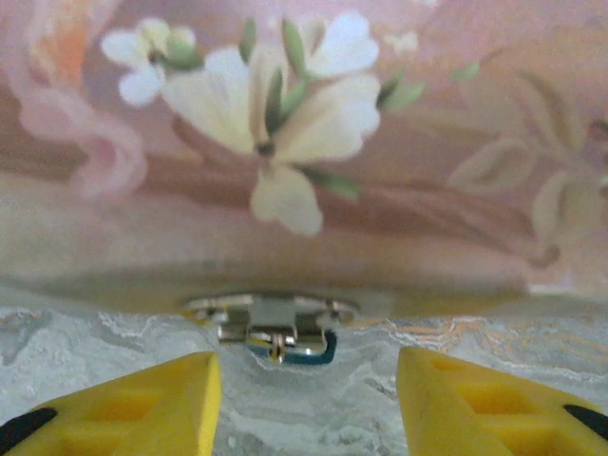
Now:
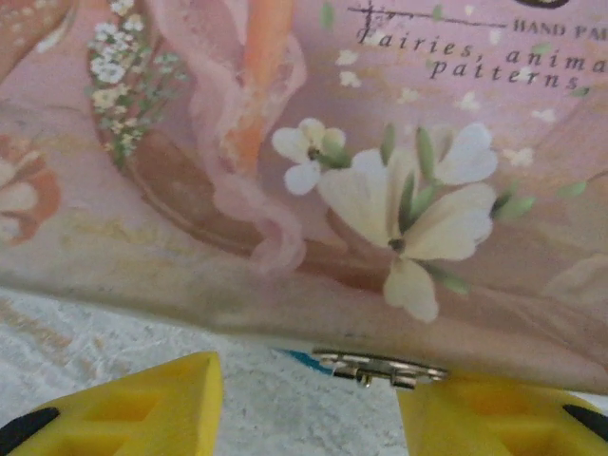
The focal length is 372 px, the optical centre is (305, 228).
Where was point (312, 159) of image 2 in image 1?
moved
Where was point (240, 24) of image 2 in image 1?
out of view
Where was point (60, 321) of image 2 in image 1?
out of view
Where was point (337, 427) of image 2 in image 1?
out of view
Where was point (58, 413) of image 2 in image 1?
on the gripper
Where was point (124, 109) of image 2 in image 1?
out of view
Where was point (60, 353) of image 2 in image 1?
out of view
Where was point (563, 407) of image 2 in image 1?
on the gripper
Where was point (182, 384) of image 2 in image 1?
on the gripper
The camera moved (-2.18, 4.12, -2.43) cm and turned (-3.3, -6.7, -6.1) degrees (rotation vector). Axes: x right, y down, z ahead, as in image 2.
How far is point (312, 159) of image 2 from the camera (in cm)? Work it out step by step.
In image 1: it moved, so can't triangulate
Estimated depth ≈ 6.0 cm
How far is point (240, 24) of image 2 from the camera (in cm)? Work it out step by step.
In image 1: out of view, so can't triangulate
Estimated depth ≈ 6.5 cm
